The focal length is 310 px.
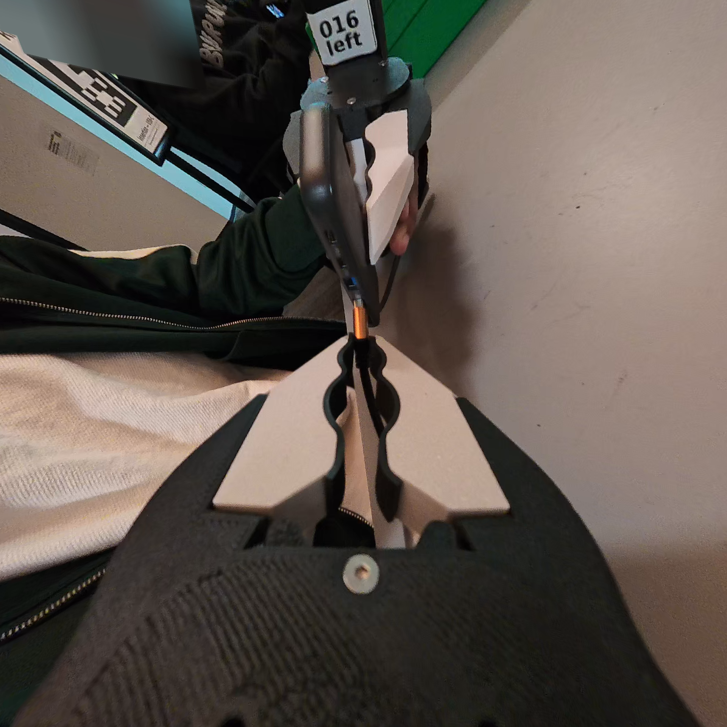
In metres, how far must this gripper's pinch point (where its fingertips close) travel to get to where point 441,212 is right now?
0.19

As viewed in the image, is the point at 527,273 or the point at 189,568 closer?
the point at 189,568

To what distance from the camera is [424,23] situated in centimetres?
32.8

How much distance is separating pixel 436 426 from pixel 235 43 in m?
1.21

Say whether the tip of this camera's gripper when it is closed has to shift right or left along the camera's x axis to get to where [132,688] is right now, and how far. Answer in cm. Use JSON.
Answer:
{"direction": "left", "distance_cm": 2.9}

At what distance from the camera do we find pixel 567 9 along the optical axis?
0.821ft

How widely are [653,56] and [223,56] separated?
101.4cm

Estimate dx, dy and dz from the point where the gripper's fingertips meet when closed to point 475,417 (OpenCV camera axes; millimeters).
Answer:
(32, 30, -66)

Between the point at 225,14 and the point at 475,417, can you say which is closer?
the point at 475,417

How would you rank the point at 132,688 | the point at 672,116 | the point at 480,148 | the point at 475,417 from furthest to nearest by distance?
1. the point at 480,148
2. the point at 672,116
3. the point at 475,417
4. the point at 132,688

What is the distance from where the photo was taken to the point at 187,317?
0.34 meters

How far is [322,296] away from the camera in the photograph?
5.656 feet

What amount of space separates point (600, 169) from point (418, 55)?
29.3 centimetres

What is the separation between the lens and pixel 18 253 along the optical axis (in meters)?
0.29

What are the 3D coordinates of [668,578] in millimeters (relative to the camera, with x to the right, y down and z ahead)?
(123, 87, 123)

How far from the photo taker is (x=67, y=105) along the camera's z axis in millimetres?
2894

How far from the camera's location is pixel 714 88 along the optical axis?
0.536 feet

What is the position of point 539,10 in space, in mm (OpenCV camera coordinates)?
(157, -315, 272)

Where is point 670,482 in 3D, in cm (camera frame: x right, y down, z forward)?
(13.1, 5.1, 13.1)

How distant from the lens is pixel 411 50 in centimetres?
34.5

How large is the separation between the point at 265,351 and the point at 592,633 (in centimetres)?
35.5

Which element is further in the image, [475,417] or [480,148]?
[480,148]

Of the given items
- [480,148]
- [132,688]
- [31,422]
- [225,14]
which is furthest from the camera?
[225,14]

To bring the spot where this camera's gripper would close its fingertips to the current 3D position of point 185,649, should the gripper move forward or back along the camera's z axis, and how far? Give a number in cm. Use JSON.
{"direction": "back", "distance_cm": 11.1}

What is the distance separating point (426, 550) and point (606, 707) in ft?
0.09

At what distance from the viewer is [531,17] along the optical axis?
0.28 m

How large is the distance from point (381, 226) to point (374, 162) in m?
0.04
